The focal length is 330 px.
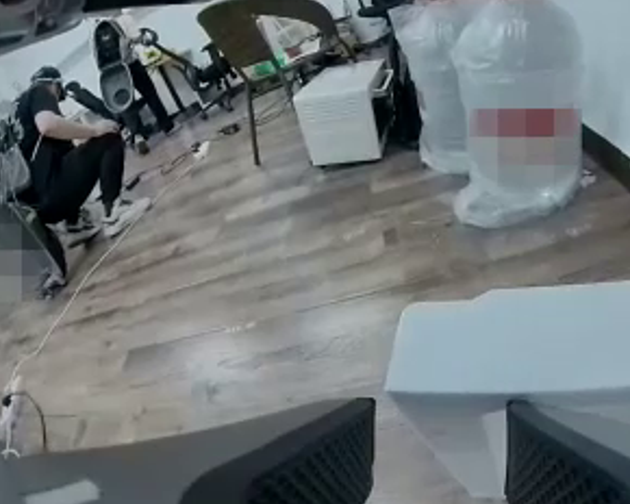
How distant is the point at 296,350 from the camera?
2.118 ft

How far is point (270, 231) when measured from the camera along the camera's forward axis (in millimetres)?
1021

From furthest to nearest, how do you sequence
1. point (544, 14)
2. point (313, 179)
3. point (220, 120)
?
1. point (220, 120)
2. point (313, 179)
3. point (544, 14)

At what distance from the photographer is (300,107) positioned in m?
1.017

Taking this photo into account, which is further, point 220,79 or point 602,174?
point 220,79

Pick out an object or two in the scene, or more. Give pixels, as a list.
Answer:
- person (66, 168)

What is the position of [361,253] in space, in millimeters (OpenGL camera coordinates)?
(107, -3, -772)

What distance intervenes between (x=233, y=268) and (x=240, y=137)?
1285mm

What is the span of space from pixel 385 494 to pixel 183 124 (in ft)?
11.904

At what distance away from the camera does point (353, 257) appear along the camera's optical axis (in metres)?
0.775

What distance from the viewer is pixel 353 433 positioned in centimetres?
8.8

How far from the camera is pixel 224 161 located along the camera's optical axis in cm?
174.8

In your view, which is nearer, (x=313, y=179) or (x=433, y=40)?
(x=433, y=40)

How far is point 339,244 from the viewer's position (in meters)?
0.830

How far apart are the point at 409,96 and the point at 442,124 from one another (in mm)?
300

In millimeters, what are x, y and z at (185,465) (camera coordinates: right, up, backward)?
(-29, -43, -64)

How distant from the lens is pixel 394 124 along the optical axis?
1124 mm

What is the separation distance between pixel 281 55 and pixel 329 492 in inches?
56.42
